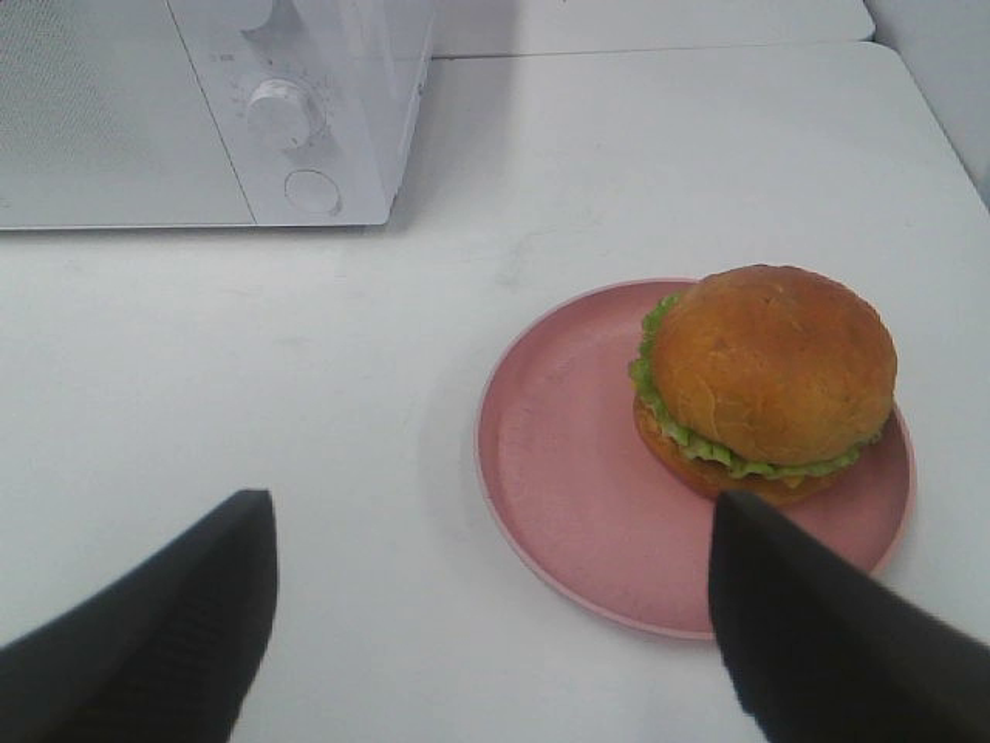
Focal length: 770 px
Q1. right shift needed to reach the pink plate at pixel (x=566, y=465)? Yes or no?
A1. Yes.

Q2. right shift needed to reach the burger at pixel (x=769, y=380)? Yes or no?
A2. Yes.

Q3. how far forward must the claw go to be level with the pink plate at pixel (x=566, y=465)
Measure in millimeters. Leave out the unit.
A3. 255

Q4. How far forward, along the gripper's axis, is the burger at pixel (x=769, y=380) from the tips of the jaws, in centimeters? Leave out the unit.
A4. 19.2

